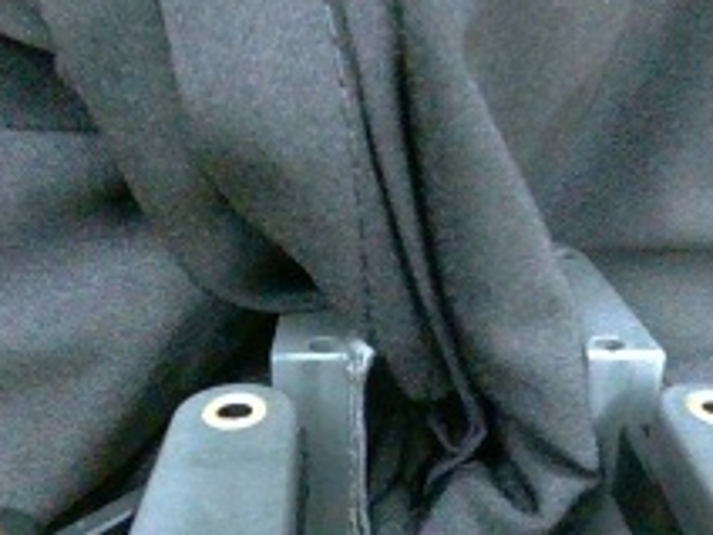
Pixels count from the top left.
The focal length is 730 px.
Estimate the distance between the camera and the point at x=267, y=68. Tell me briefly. 7.1 cm, roughly.
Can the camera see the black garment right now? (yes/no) yes
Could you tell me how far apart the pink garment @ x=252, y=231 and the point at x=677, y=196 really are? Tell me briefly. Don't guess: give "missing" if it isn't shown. missing
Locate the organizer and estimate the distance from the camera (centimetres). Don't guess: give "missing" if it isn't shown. missing
